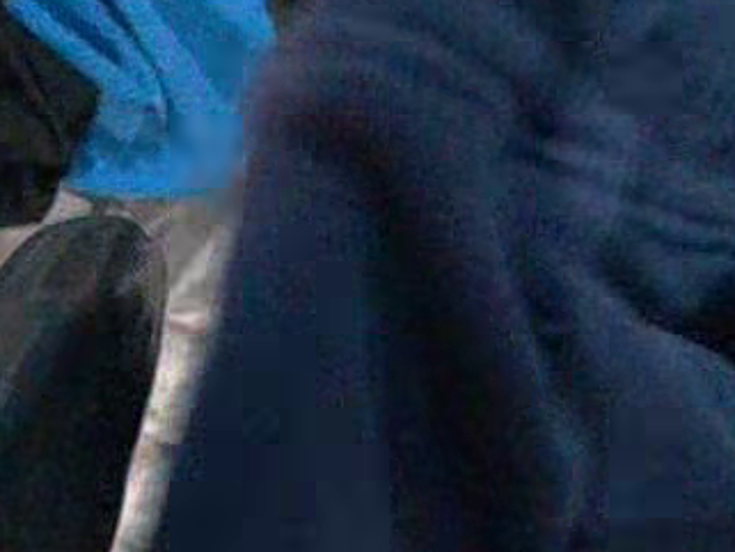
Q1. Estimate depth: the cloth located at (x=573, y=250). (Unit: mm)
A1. Approx. 83 millimeters

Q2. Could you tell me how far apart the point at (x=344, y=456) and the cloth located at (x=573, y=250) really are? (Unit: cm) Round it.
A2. Approx. 3 centimeters

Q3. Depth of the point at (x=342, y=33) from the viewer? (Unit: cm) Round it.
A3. Approx. 7 centimeters

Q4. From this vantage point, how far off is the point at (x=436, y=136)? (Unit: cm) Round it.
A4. Approx. 7 centimeters

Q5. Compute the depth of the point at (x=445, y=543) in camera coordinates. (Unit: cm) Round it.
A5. Approx. 7 centimeters

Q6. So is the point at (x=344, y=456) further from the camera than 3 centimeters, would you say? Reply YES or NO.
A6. YES

